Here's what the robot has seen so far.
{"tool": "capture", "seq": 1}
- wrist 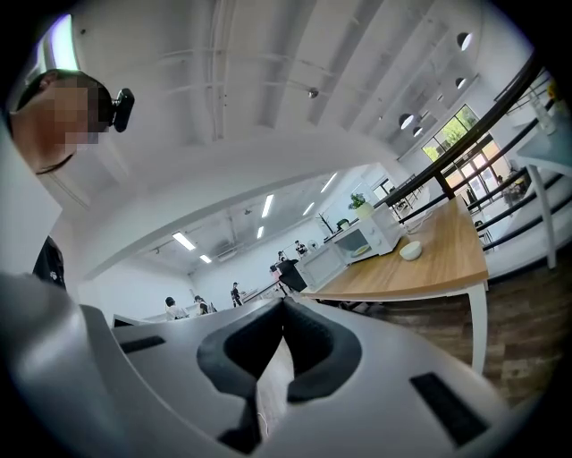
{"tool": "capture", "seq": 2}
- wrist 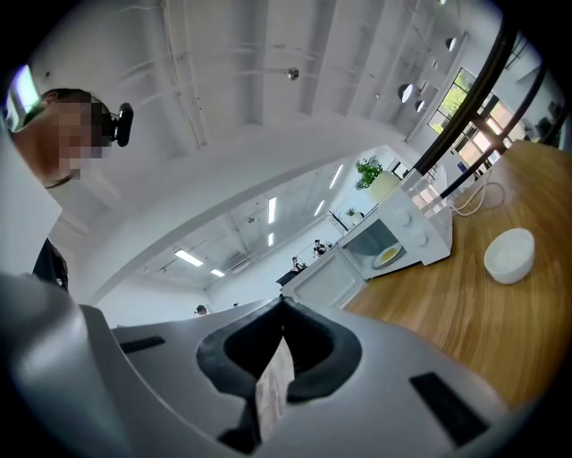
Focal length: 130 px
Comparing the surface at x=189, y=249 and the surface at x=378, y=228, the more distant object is the surface at x=189, y=249.
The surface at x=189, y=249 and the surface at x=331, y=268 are 3.8 meters apart.
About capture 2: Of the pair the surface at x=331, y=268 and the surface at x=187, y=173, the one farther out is the surface at x=187, y=173.
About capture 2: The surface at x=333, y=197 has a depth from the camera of 5.5 meters.
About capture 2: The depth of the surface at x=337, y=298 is 0.6 meters.
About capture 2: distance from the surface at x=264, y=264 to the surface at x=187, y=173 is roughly 4.1 meters
